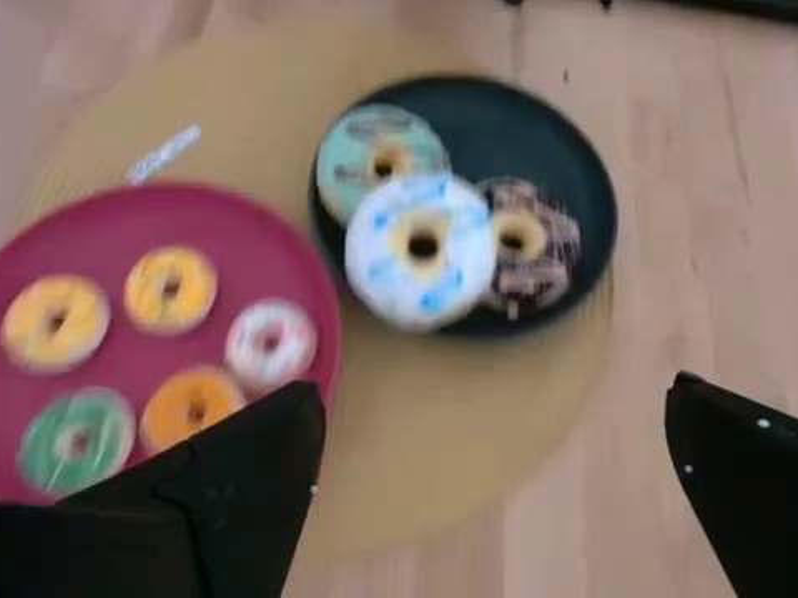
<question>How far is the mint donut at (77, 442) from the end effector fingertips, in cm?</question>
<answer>Around 26.0 cm to the mint donut at (77, 442).</answer>
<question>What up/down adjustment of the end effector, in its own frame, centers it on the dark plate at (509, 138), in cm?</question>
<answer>The TCP, moving up or down in the gripper's frame to center on the dark plate at (509, 138), needs to go 2.9 cm up.</answer>
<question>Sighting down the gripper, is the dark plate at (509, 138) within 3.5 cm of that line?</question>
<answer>nope</answer>
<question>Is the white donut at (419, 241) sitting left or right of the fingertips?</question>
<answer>That's left.</answer>
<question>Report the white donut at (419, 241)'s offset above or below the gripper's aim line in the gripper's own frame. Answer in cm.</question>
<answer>The TCP, moving up or down in the end effector's frame to center on the white donut at (419, 241), needs to go 2.1 cm down.</answer>
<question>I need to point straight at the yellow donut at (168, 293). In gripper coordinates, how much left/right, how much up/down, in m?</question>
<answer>The gripper should go 0.173 m left and 0.051 m down.</answer>
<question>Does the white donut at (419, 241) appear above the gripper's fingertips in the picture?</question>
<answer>Yep.</answer>
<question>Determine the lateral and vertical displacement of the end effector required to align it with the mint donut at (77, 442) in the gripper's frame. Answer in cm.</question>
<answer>To center the mint donut at (77, 442) on the tool axis, the gripper moves 19.7 cm left and 10.7 cm down.</answer>
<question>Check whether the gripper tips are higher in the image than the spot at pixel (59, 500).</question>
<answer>Yep.</answer>
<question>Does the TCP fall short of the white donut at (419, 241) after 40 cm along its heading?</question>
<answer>nope</answer>
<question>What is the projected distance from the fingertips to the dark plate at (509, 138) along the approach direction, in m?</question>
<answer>The dark plate at (509, 138) is 0.311 m ahead.</answer>
